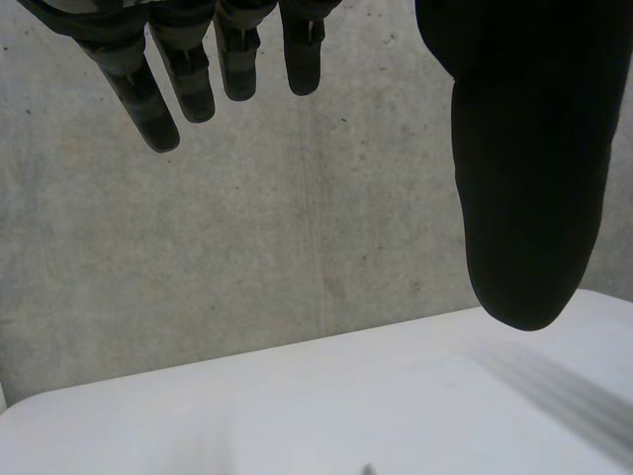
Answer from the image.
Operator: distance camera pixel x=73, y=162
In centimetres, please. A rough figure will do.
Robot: Around 64 centimetres
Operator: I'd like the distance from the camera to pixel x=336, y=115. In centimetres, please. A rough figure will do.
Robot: Around 73 centimetres
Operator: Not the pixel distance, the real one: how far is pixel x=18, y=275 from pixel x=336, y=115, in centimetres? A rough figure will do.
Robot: Around 62 centimetres
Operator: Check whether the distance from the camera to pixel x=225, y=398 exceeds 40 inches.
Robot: No
